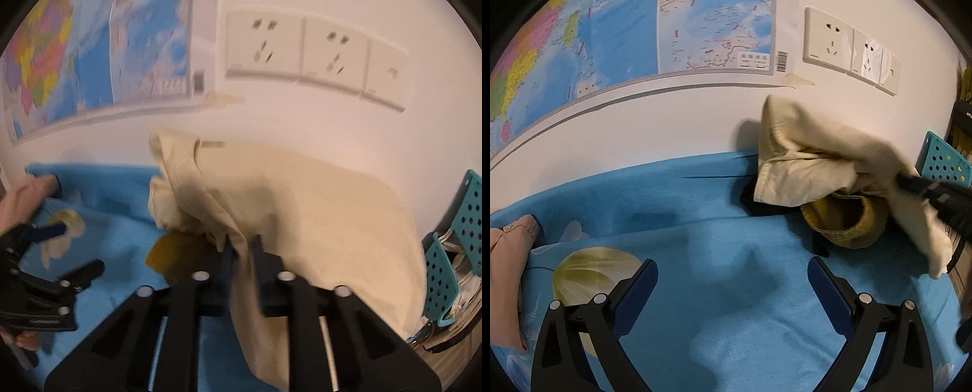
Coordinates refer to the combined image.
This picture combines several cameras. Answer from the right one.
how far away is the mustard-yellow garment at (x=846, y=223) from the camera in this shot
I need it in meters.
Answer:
0.149
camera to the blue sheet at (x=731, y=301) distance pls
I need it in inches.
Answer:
5.7
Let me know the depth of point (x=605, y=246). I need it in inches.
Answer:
6.8
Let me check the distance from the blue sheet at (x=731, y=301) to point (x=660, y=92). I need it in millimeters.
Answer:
227
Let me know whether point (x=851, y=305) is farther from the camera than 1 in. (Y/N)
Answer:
Y
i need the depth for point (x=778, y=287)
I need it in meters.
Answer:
0.155
